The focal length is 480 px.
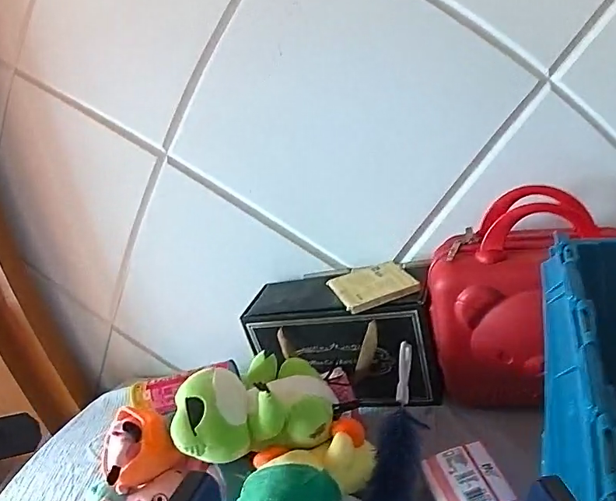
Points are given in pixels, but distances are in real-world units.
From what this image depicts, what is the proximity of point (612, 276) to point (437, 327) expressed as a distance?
250 millimetres

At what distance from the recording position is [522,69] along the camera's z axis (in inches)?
22.59

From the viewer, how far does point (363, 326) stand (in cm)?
64.6

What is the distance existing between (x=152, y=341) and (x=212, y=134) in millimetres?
474

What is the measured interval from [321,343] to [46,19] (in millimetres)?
787

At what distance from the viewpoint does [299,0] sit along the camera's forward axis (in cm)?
62.5

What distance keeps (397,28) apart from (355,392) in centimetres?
52.8

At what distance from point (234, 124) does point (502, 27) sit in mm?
414

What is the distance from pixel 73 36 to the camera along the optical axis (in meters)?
0.736

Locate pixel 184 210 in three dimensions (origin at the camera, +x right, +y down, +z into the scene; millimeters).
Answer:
(-215, -75, 821)

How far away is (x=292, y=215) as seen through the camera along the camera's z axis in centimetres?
76.7

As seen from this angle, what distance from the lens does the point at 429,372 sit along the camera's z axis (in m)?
0.647

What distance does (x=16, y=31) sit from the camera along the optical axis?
0.758 meters

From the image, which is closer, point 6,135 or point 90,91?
point 90,91

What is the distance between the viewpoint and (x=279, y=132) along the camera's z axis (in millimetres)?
717

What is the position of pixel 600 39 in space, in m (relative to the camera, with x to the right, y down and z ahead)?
(0.372, -0.311, 0.519)

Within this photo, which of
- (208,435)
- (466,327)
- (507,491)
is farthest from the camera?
(466,327)

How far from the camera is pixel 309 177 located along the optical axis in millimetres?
732

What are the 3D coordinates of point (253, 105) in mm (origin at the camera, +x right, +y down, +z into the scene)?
(-85, -223, 709)

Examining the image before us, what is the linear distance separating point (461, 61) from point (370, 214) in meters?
0.269

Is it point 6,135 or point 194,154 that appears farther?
point 6,135

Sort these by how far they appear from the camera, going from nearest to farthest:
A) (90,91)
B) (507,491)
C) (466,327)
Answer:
1. (507,491)
2. (466,327)
3. (90,91)

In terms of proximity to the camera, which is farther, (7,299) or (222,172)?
(7,299)
